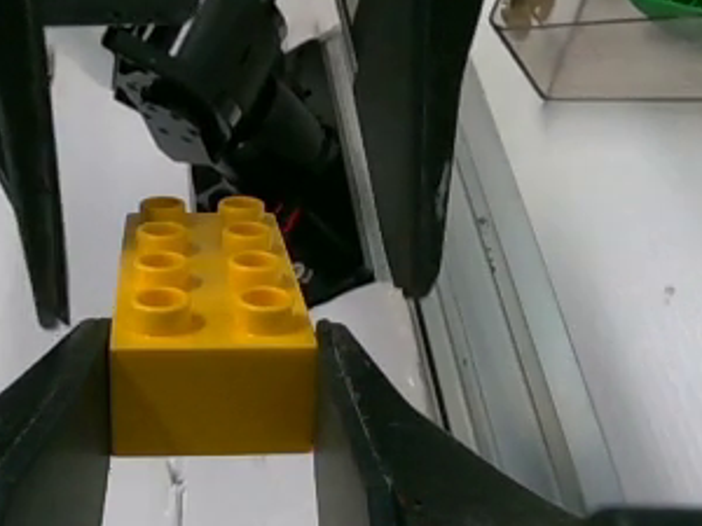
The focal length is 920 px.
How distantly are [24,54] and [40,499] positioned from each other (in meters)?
0.086

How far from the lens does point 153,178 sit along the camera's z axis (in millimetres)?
627

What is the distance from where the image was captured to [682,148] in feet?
1.403

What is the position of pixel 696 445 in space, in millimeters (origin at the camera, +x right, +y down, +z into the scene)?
(128, 68, 363)

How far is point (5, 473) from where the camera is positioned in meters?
0.082

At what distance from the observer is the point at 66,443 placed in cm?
10.4

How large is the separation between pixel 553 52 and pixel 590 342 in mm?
139

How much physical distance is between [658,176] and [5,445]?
0.383 m

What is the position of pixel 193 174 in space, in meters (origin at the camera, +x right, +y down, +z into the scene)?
(-0.106, -0.059, 0.605)

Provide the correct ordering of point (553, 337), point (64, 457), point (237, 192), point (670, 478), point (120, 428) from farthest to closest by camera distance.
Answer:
1. point (237, 192)
2. point (553, 337)
3. point (670, 478)
4. point (120, 428)
5. point (64, 457)

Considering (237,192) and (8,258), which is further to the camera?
(8,258)

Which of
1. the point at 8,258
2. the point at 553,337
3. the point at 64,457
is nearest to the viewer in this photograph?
the point at 64,457

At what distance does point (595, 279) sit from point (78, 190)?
407 mm

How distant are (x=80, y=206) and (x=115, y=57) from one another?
253mm

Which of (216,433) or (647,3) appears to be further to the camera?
(647,3)

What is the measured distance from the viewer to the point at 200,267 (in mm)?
159

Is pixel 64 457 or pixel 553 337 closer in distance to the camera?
pixel 64 457

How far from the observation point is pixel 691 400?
0.372 metres

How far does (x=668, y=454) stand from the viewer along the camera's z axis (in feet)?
1.200

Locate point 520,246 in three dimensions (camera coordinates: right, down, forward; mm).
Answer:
(80, -8, 451)

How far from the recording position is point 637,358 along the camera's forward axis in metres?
0.390

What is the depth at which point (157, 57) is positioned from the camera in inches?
16.63

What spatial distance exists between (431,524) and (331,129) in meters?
0.480
